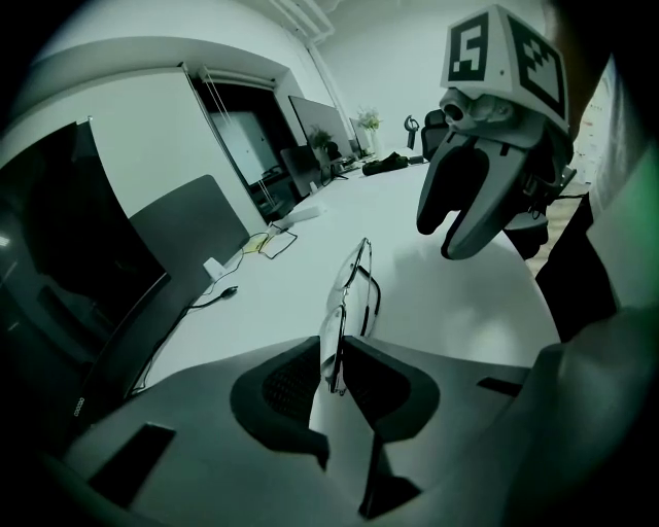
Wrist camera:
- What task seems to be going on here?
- Handling a pair of glasses with grippers
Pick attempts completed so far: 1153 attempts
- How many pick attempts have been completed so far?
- So far, 1153 pick attempts have been completed.
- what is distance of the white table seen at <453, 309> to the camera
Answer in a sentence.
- From where the picture was taken, the white table seen at <453, 309> is about 12.3 centimetres away.
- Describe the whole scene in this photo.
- A wide-angle view shows a long white table in an office-like room, with dark screens on the left and a plant further back. In the foreground, gripper jaws hold a pair of glasses. Another gripper with black-and-white square markers on it is at the upper right.
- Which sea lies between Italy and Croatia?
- The Adriatic Sea
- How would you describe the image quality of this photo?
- Fisheye distortion, dark corners and a greenish tint
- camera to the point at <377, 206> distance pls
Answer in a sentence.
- In this image, the depth of the point at <377, 206> is roughly 36.2 centimetres.
